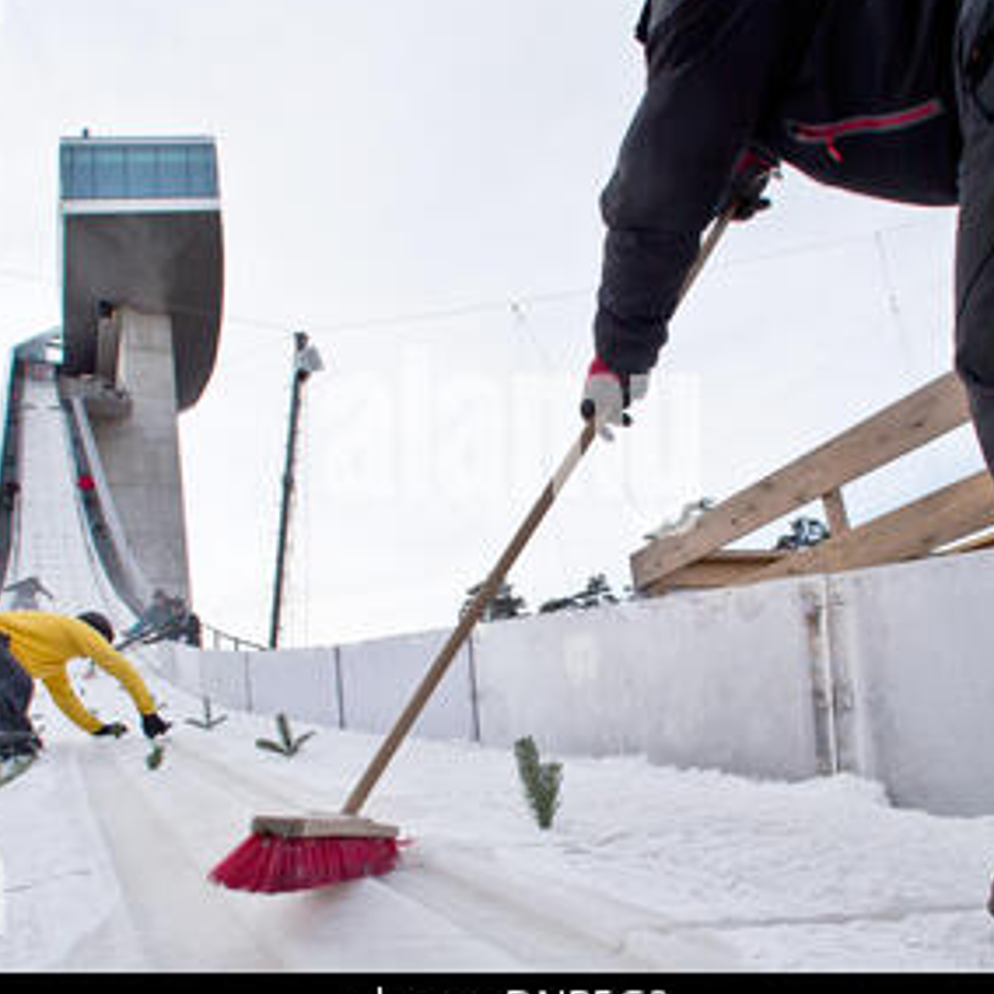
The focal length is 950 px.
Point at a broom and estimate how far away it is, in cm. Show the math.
Position in the image: (344, 827)
Edge pixels: (281, 890), (729, 211)
Span in the image = √((729 - 281)² + (890 - 211)²) = 813 px
Actual span ≈ 134.6 cm
Depth = focal length · actual span / span in the image = 950 · 134.6 / 813 = 157.3 cm
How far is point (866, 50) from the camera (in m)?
1.457
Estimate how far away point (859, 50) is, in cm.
146.3
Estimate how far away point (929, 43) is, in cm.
141.0
